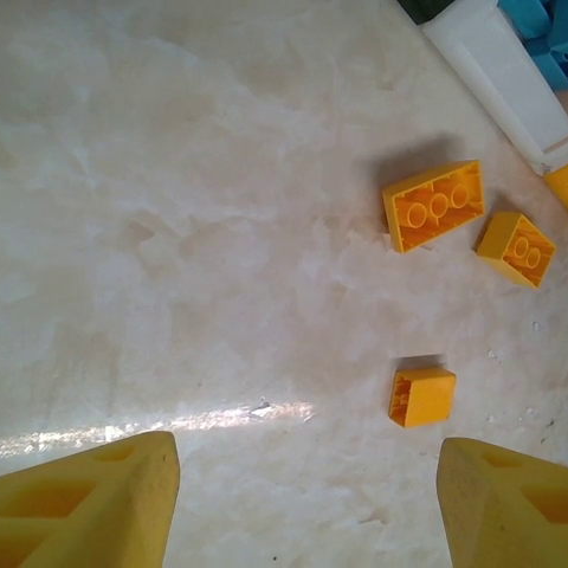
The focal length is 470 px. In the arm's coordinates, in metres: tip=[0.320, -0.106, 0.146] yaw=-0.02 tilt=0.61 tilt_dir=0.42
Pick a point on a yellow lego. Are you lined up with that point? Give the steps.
Yellow lego: pixel (438, 200)
Spot straight below the gripper: (148, 311)
Offset right in the image ≈ 0.151 m
Offset up in the image ≈ 0.048 m
Image right, in the arm's axes = (cos(yaw), sin(yaw)) = (cos(-0.02), sin(-0.02)) = (1.000, -0.020)
Image up, in the arm's axes = (-sin(yaw), cos(yaw)) = (0.020, 1.000)
Move = offset right · image right + offset up · image up = 0.151 · (1.000, -0.020) + 0.048 · (0.020, 1.000) = (0.152, 0.045) m
Goal = tip + move = (0.320, -0.106) + (0.152, 0.045) = (0.472, -0.061) m
Length of the move = √(0.152² + 0.045²) = 0.159 m
Lined up (within 0.02 m)? 0.159 ≥ 0.02, so no
